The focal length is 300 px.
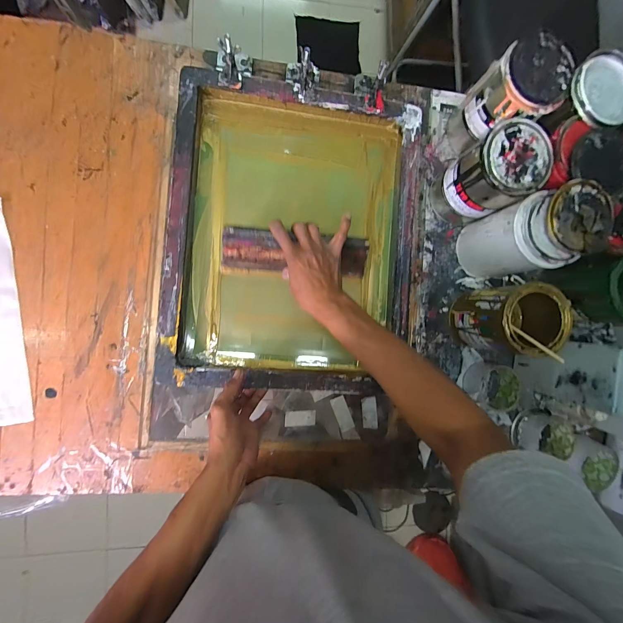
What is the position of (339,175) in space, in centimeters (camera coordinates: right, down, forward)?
(5.0, -24.6, 53.8)

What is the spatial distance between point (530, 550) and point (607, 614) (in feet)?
0.14

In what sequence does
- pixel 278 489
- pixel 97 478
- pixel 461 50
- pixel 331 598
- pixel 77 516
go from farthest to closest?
1. pixel 77 516
2. pixel 461 50
3. pixel 97 478
4. pixel 278 489
5. pixel 331 598

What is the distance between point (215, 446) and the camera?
0.37m

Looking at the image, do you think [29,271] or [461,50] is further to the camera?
[461,50]

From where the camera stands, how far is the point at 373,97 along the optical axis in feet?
1.67

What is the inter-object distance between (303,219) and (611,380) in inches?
19.90

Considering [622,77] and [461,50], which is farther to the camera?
[461,50]

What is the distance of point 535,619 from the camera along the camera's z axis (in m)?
0.18

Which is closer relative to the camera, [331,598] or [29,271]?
[331,598]

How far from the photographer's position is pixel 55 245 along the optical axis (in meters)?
0.48

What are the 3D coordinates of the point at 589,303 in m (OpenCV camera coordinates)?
(0.458, -0.013, 0.490)

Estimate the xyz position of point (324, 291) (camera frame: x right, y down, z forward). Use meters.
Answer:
(0.018, -0.029, 0.419)

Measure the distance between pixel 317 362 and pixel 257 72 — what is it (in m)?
0.53

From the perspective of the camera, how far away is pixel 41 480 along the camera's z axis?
18.75 inches

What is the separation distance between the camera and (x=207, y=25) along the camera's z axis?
4.497ft

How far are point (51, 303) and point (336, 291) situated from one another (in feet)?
1.50

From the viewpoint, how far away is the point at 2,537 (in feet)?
4.15

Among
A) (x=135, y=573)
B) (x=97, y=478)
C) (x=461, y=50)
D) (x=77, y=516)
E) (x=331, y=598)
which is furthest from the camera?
(x=77, y=516)

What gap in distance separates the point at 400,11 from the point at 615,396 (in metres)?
1.54

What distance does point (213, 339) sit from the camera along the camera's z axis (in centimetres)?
50.6

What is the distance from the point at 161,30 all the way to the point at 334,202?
149.8 centimetres

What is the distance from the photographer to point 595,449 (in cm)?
57.1
